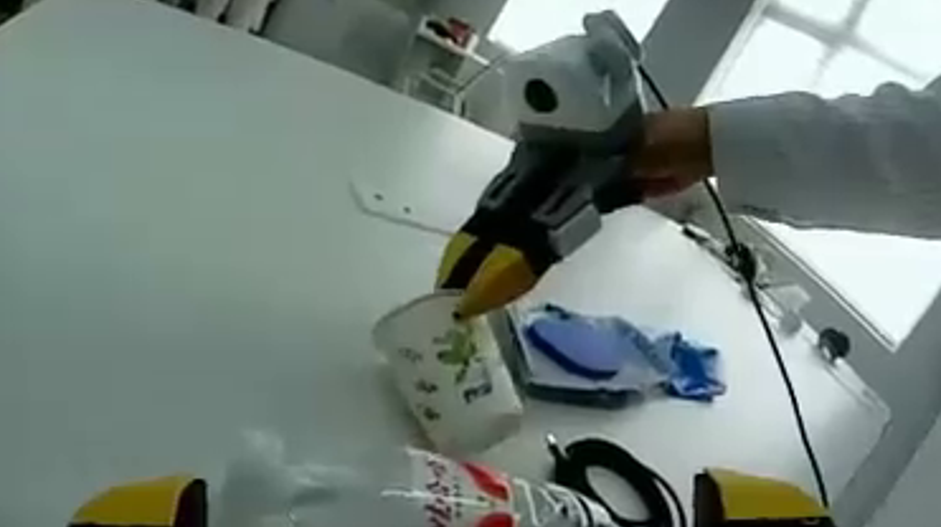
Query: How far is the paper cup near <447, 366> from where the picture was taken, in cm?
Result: 28.0
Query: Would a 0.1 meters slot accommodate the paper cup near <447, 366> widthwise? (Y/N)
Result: Y.
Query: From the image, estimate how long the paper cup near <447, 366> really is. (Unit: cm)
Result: 9.0
